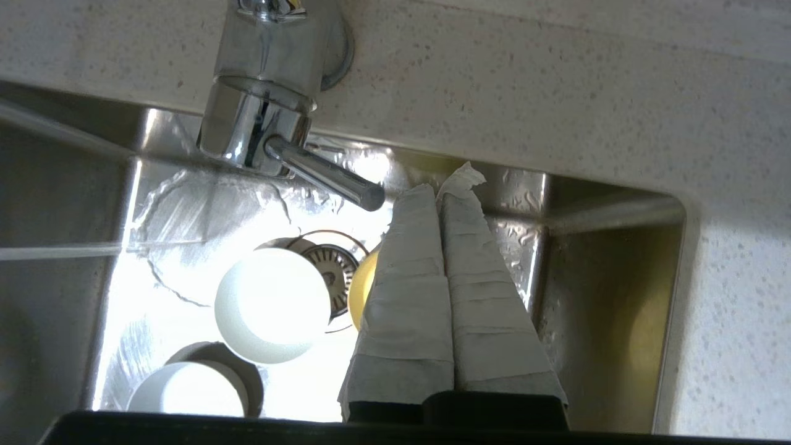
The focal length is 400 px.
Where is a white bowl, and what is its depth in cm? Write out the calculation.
Location: (271, 306)
Edges: (220, 333), (322, 279)
Span in the image = sqrt((322 - 220)^2 + (333 - 279)^2) = 115 px
True span: about 12.1 cm
Distance from the camera = focal length * true span / span in the image = 400 * 12.1 / 115 = 42.1 cm
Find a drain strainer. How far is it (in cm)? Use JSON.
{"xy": [334, 272], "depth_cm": 44.8}
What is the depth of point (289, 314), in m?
0.443
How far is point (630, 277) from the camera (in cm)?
29.4
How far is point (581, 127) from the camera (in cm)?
24.5
